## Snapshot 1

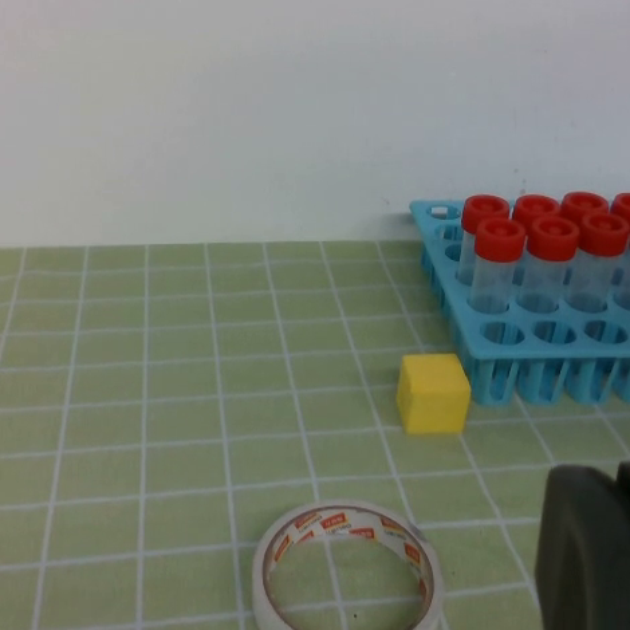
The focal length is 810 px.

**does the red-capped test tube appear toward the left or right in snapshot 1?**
right

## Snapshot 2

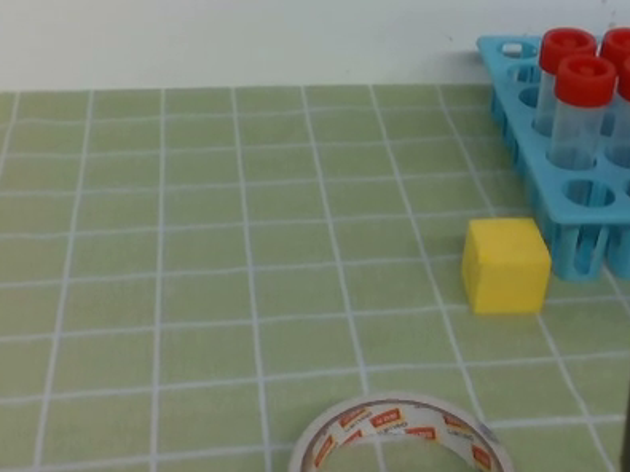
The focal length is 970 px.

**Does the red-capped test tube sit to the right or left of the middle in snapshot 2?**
right

